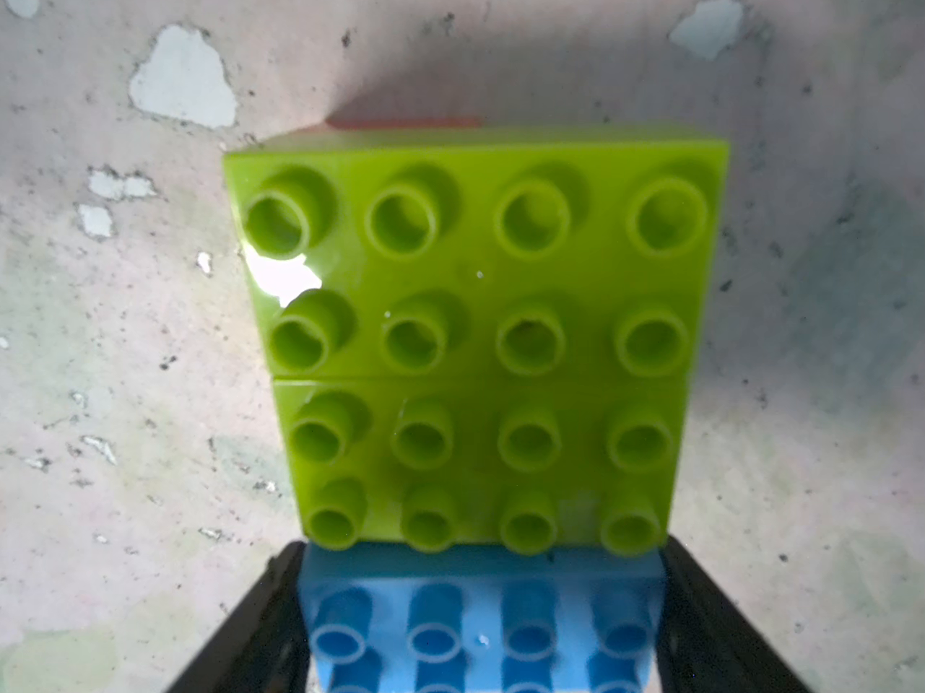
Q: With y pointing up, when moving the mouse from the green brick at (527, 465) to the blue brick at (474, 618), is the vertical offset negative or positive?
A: Negative
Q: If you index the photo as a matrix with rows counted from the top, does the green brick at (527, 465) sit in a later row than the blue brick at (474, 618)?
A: No
